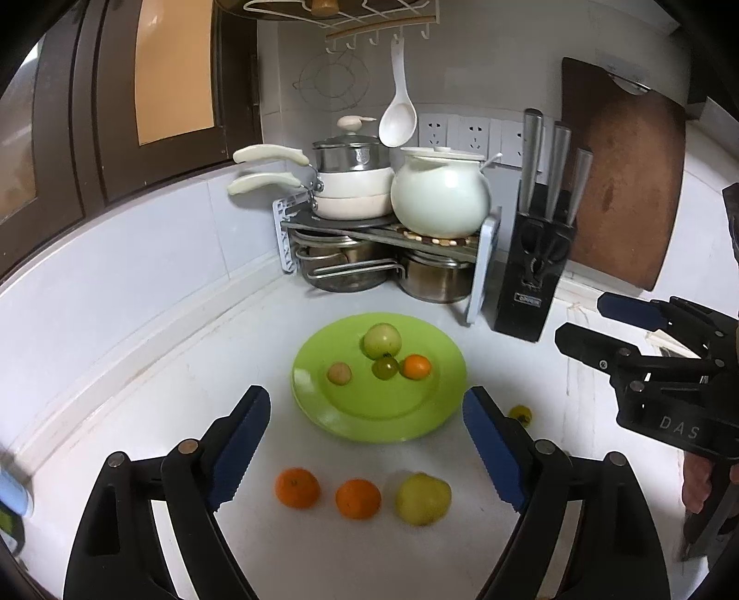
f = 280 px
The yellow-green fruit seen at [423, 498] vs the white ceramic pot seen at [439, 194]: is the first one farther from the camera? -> no
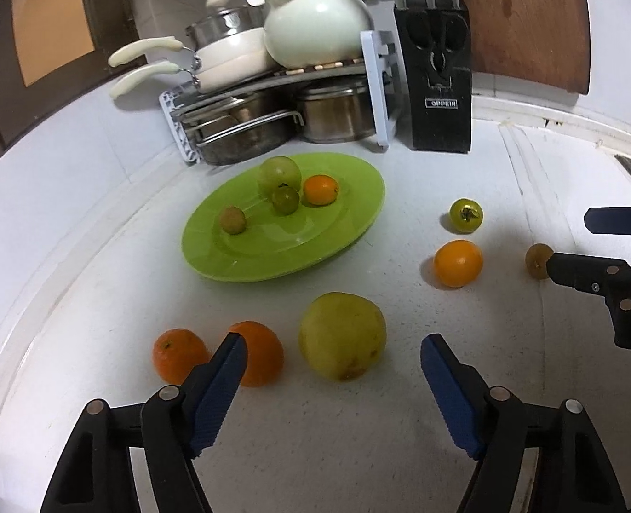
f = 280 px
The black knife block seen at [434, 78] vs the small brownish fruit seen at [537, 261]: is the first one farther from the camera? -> yes
